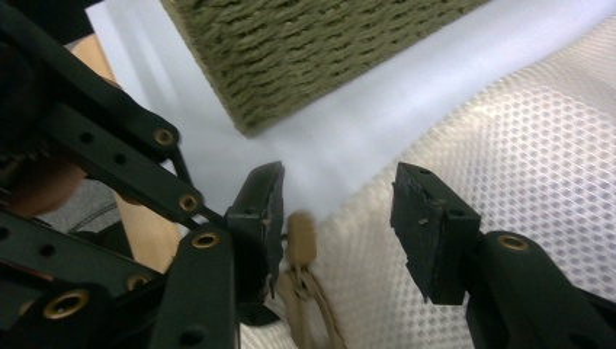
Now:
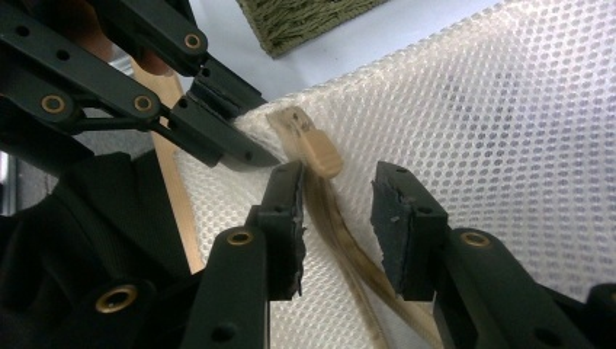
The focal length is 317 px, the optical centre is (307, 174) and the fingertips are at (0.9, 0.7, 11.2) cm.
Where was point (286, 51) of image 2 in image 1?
[261, 130]
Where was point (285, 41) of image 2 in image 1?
[259, 121]
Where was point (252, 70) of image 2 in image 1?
[225, 152]
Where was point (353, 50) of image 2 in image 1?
[327, 127]
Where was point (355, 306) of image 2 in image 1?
out of view
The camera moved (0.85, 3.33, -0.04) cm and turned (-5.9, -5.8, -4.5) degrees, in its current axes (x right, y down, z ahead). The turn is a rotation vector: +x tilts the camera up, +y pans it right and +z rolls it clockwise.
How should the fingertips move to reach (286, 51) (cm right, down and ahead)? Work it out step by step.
In image 1: (261, 130)
Lens distortion: small
Without the rotation = (261, 130) rotated by (5.9, 5.8, 4.5) degrees = (298, 94)
Parallax in y = 94 − 51 = 43 px
Pixels from centre = 94 − 174 = -80 px
Depth = (focal length × move down − pixels from centre × move ahead) / parallax = (317 × 3.33 − (-80) × (-0.04)) / 43 = (1055.61 − 3.2) / 43 = 1052.41 / 43 = 24.5 cm
Right of the camera = (x − centre x) × depth / focal length = (286 − 307) × 24.5 / 317 = -1.6 cm
Down from the camera = (y − centre y) × depth / focal length = (51 − 174) × 24.5 / 317 = -9.5 cm
From the fingertips = (right, down, depth) − fingertips = (-1.6, -9.5, 24.5) − (0.9, 0.7, 11.2) = (-2.5, -10.2, 13.3) cm
Would closing now pinch that exact spot? no
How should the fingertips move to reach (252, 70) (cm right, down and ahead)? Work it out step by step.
In image 1: (225, 152)
Lens distortion: small
Without the rotation = (225, 152) rotated by (5.9, 5.8, 4.5) degrees = (261, 115)
Parallax in y = 115 − 70 = 45 px
Pixels from centre = 115 − 174 = -59 px
Depth = (focal length × move down − pixels from centre × move ahead) / parallax = (317 × 3.33 − (-59) × (-0.04)) / 45 = (1055.61 − 2.36) / 45 = 1053.25 / 45 = 23.4 cm
Right of the camera = (x − centre x) × depth / focal length = (252 − 307) × 23.4 / 317 = -4.1 cm
Down from the camera = (y − centre y) × depth / focal length = (70 − 174) × 23.4 / 317 = -7.7 cm
From the fingertips = (right, down, depth) − fingertips = (-4.1, -7.7, 23.4) − (0.9, 0.7, 11.2) = (-5.0, -8.4, 12.2) cm
Would closing now pinch that exact spot? no
